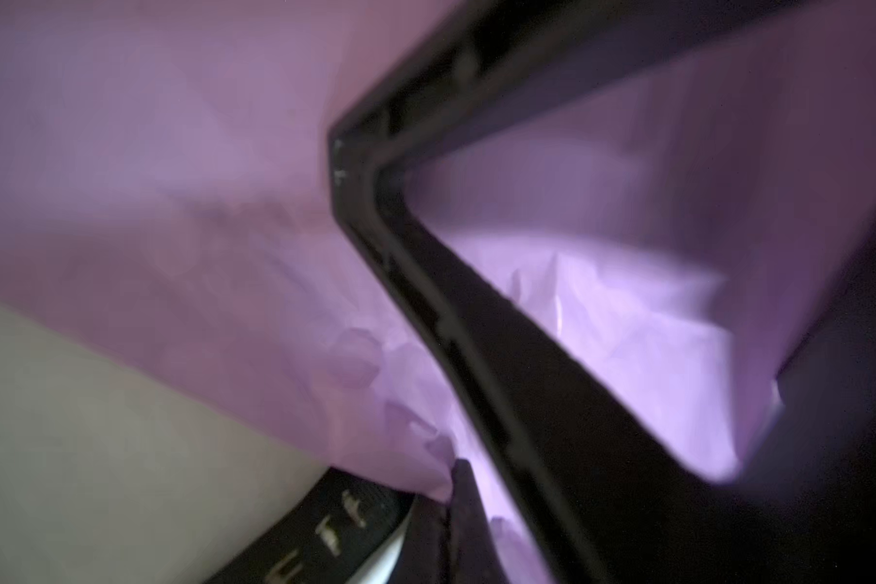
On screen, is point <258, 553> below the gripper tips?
yes
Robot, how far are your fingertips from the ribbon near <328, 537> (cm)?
3.3 centimeters
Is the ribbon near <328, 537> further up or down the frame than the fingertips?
down
